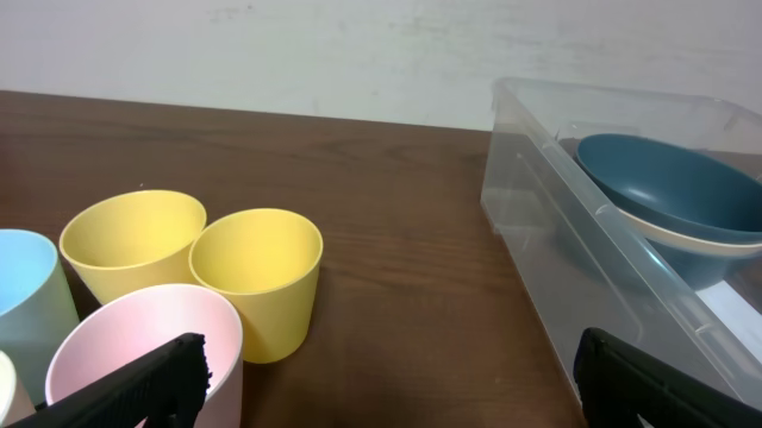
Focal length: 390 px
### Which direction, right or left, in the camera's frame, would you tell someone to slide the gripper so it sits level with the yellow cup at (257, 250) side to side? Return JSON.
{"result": "left"}

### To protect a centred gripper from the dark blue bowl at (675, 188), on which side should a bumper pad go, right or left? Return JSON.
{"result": "right"}

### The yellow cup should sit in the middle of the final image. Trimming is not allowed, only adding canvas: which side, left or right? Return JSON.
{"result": "left"}

